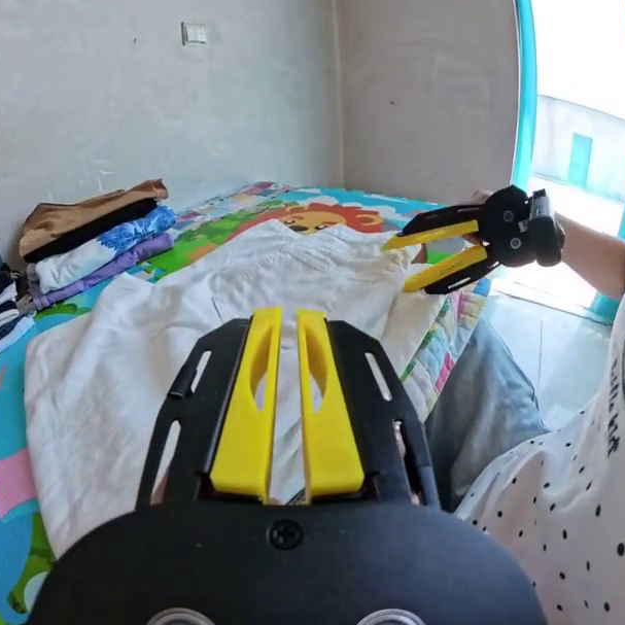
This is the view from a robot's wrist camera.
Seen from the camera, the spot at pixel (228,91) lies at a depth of 111.6 cm.
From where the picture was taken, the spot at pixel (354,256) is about 51.8 cm away.
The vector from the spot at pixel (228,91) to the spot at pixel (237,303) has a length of 127.7 cm.
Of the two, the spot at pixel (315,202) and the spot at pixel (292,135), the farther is the spot at pixel (292,135).
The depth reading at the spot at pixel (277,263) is 51.9 cm.
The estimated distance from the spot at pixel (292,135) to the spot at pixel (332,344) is 182.6 cm.
